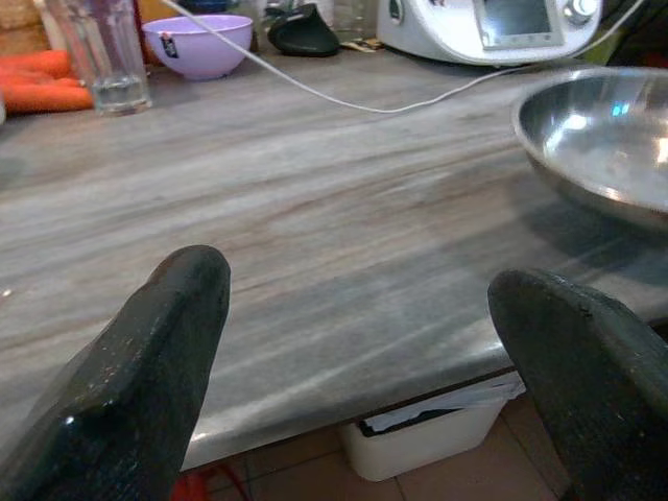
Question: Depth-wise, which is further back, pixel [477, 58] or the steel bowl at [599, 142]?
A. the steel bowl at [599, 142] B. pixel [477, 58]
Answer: B

